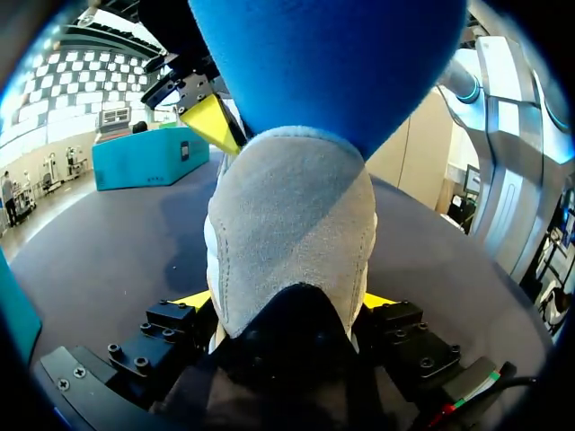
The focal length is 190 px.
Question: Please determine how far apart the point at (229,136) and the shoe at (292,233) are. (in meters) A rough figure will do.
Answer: Roughly 0.05 meters.

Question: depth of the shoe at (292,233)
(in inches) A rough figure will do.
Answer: Roughly 2 inches.

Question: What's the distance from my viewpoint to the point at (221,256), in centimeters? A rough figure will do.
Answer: Roughly 6 centimeters.

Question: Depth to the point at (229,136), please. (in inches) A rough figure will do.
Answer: Roughly 3 inches.

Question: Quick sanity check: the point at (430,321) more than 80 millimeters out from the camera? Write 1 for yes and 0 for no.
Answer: 1

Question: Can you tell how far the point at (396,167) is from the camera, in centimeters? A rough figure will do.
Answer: Roughly 215 centimeters.

